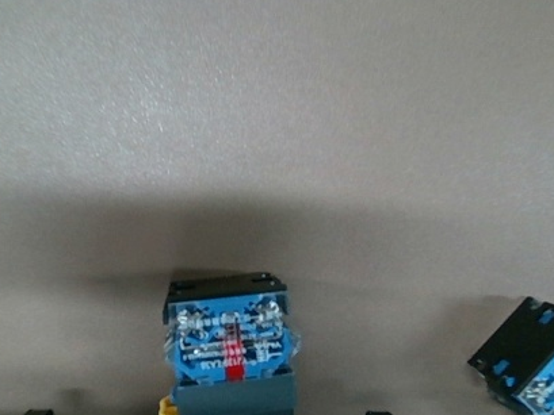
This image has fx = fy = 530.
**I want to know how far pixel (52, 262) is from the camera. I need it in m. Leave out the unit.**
0.154

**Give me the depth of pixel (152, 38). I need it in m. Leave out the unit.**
0.155

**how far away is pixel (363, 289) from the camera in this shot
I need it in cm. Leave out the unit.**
17.4

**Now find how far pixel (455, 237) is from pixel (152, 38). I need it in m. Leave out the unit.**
0.117

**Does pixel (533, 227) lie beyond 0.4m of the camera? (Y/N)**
N.

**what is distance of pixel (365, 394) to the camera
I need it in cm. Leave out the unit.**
17.8

